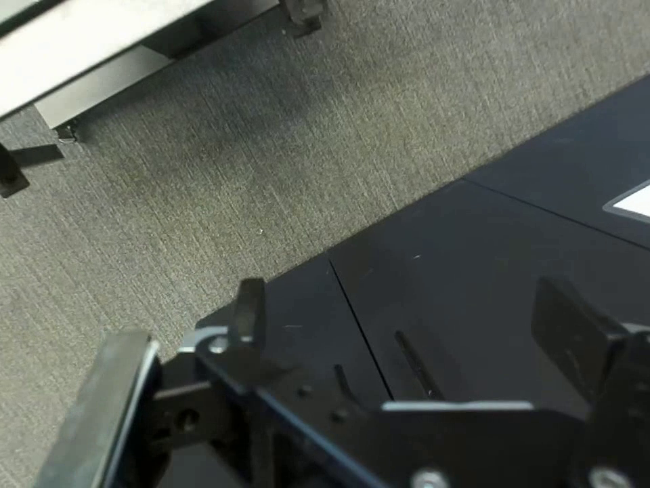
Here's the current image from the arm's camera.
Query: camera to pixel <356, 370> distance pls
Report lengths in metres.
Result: 0.614 m.
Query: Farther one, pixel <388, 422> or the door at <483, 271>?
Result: The door at <483, 271>.
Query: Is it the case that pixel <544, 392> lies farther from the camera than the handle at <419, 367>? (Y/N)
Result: N.
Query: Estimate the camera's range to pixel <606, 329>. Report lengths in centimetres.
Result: 12.9 cm.
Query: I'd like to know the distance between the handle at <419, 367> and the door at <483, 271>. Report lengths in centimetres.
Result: 19.3 cm.
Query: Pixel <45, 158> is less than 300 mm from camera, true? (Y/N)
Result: N.
